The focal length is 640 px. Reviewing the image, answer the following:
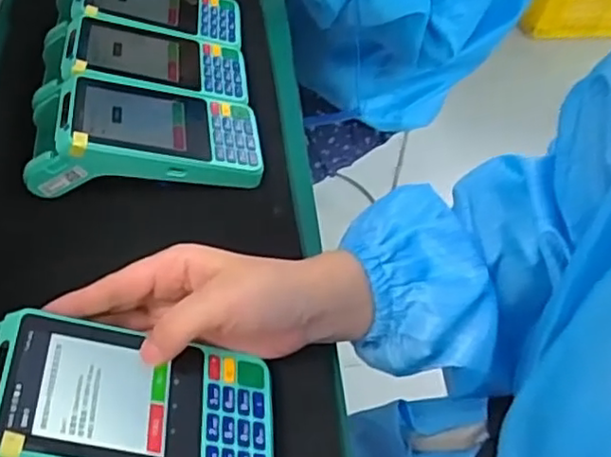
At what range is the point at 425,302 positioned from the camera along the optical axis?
0.378 meters

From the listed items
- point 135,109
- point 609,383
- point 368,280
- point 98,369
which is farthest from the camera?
point 135,109

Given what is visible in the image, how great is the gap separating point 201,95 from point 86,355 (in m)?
0.237

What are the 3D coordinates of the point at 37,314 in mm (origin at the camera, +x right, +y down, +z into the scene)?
(-142, 46, 317)

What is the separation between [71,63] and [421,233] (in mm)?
273

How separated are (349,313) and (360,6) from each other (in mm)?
411

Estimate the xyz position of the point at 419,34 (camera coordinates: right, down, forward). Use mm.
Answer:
(106, -200, 688)

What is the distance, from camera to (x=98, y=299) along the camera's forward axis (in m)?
0.337

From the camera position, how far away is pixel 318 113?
867 millimetres

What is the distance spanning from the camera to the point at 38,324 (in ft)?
1.037

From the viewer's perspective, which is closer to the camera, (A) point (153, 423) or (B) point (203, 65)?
(A) point (153, 423)

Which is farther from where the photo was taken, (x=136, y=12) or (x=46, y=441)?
(x=136, y=12)

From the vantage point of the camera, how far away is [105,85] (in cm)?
44.9

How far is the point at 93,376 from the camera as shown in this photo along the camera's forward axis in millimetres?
317

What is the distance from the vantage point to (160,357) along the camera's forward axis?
0.326m

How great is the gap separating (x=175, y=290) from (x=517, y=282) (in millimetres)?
199

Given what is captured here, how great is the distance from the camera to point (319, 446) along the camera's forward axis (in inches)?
14.75

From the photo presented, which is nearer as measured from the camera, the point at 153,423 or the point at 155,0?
the point at 153,423

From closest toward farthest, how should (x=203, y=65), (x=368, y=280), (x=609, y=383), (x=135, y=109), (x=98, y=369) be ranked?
(x=609, y=383), (x=98, y=369), (x=368, y=280), (x=135, y=109), (x=203, y=65)

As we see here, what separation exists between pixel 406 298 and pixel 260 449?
0.116 metres

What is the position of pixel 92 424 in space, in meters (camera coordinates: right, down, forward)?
(-0.106, 0.097, 0.305)

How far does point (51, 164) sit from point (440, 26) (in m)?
0.445

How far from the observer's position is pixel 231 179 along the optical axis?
1.497 ft
